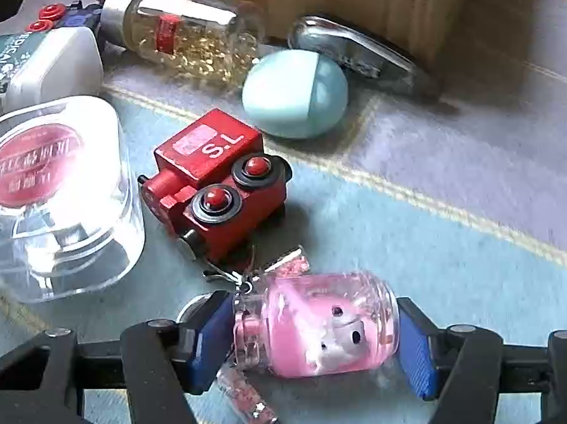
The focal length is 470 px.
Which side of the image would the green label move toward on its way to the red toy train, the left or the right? Right
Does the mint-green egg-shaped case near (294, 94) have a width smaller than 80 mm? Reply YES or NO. YES
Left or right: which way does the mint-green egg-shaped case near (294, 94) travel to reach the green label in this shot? Left
